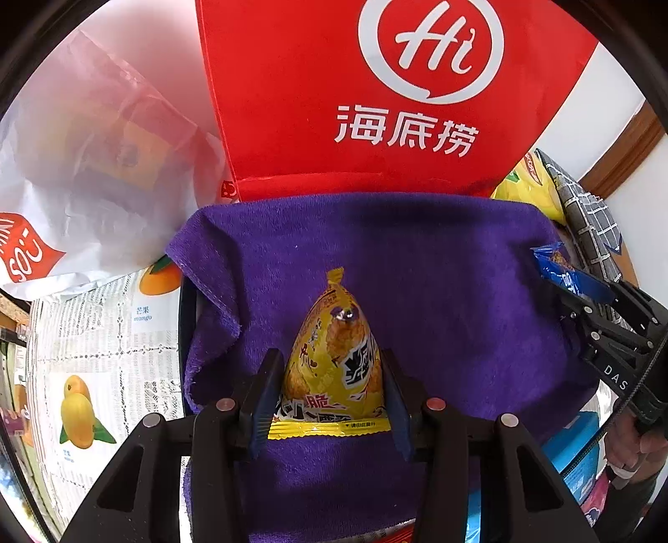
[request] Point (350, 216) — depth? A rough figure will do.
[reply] 18 cm
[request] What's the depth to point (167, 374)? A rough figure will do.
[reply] 14 cm
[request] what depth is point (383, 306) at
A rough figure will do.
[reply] 17 cm
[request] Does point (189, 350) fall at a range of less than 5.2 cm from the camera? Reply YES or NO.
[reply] NO
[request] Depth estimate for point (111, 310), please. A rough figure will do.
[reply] 15 cm
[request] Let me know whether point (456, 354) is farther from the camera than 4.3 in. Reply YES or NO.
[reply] YES
